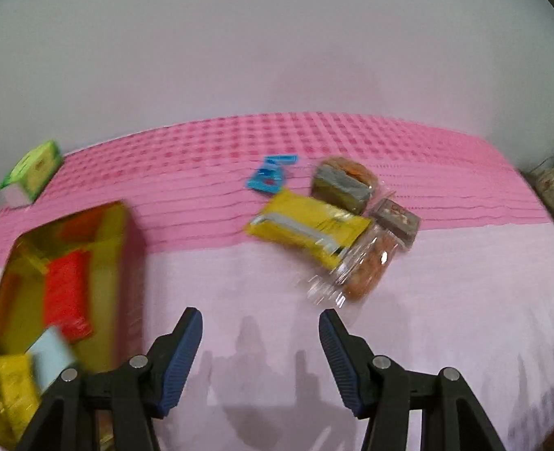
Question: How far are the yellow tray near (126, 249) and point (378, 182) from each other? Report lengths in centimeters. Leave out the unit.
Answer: 29.1

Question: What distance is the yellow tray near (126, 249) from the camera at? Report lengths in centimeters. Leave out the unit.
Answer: 16.9

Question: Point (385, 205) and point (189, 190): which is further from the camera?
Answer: point (189, 190)

